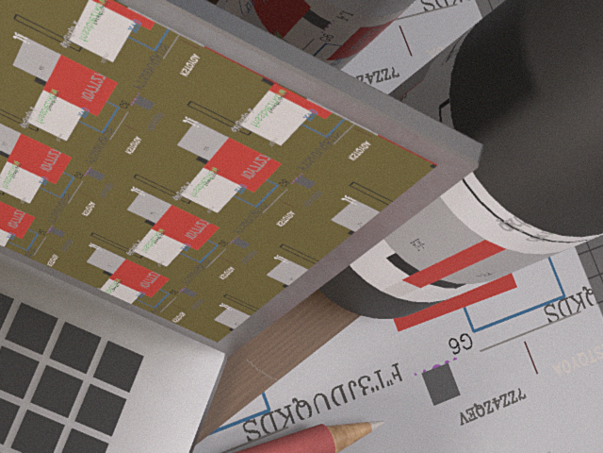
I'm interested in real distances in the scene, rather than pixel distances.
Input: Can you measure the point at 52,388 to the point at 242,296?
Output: about 0.088m
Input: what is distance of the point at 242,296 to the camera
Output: about 0.475m
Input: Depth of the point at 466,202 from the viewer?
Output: about 0.438m
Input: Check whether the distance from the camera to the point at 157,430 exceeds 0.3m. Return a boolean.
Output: true
